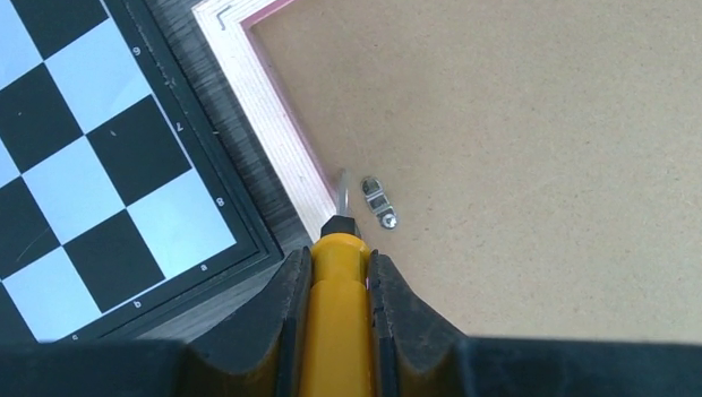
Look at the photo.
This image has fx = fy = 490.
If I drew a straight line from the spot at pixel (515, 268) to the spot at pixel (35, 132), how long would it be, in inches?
8.3in
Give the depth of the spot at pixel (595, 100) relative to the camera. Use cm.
19.3cm
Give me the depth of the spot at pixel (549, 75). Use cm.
19.4cm
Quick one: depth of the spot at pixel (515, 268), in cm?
20.4cm
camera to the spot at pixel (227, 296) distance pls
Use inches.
9.0in
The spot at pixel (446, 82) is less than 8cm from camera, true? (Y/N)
N
